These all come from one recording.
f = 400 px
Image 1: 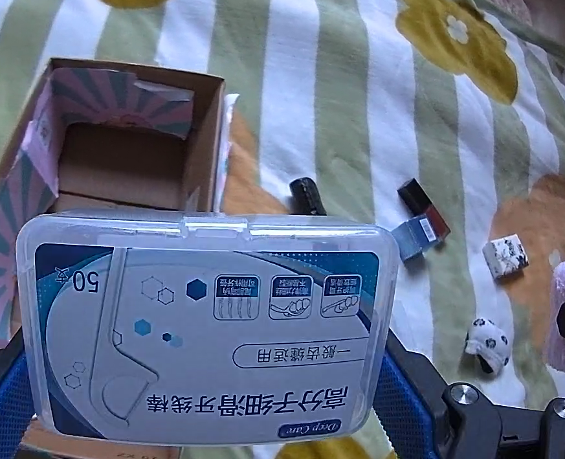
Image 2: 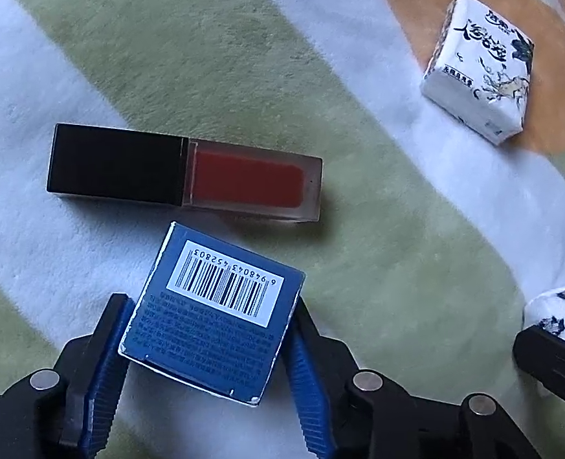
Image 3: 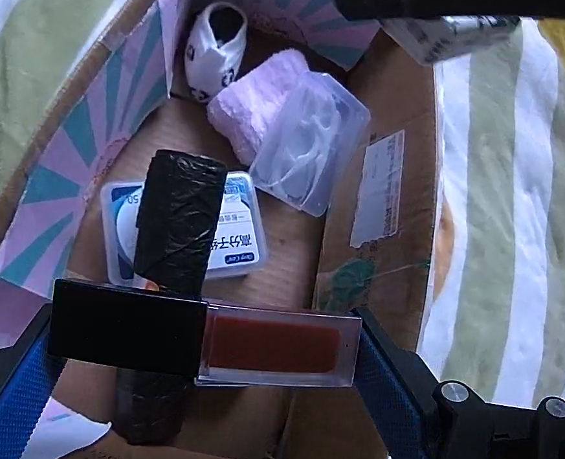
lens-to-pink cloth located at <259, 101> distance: 10.3 inches.
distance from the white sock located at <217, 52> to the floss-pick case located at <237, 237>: 5.0 inches.
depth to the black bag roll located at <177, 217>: 7.6 inches.
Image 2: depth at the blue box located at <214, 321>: 3.7 inches.
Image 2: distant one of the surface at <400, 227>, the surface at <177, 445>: The surface at <400, 227>.
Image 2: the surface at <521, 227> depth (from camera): 6.2 inches.
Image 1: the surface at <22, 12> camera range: 15.3 inches.
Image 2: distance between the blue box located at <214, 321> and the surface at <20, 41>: 4.8 inches.
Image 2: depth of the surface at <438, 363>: 5.6 inches.
